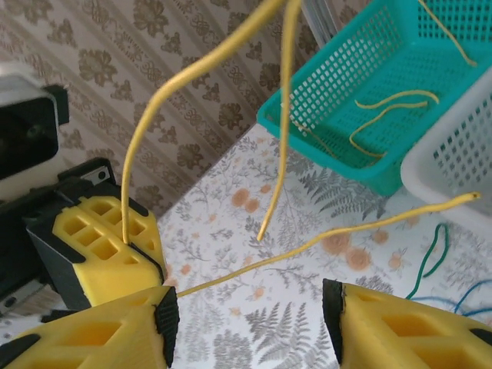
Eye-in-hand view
Question: How much reach is still needed along the approach axis to get level with the white basket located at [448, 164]? I need it in centimeters. Tell me briefly.
Answer: About 21.7 cm along the axis.

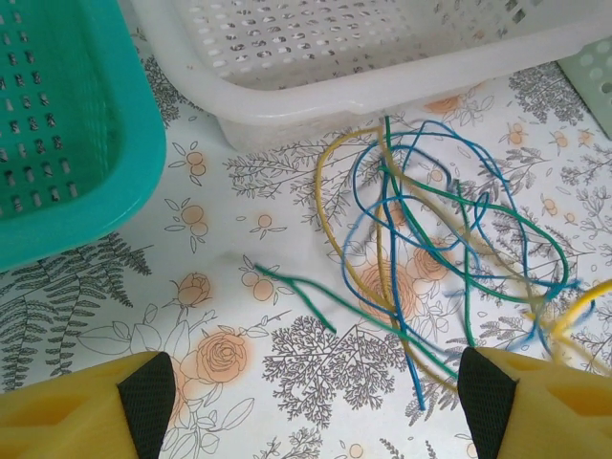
Question: How much reach is still needed along the approach axis to get level with the teal basket located at [83, 138]? I need it in centimeters. Tell me briefly.
Answer: About 14.6 cm along the axis.

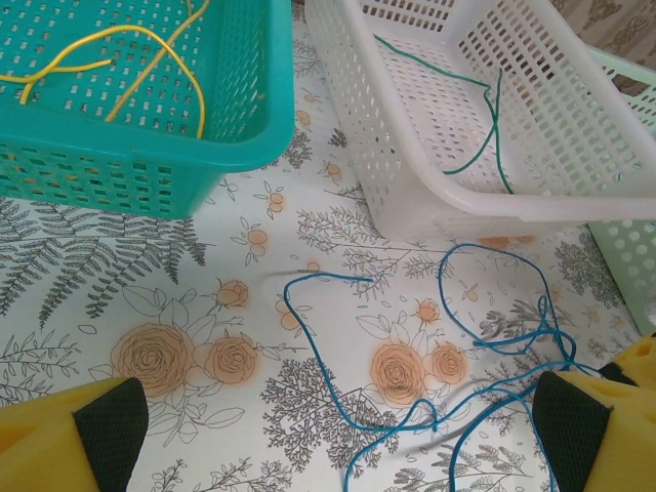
Question: How much reach is still needed along the approach axis to get level with the white basket located at [577, 154]? I need it in centimeters. Tell me briefly.
Answer: About 30.1 cm along the axis.

